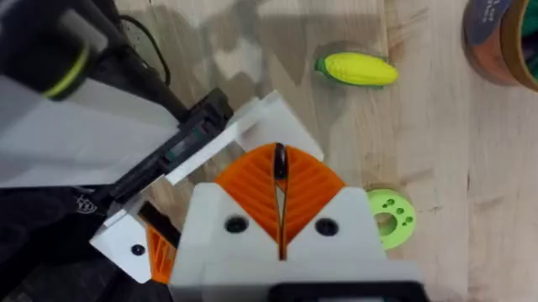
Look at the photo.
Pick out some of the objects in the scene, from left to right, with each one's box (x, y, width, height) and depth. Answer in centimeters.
- yellow toy corn: [314, 52, 84, 34], 31.9 cm
- green plastic disc: [367, 189, 49, 61], 39.4 cm

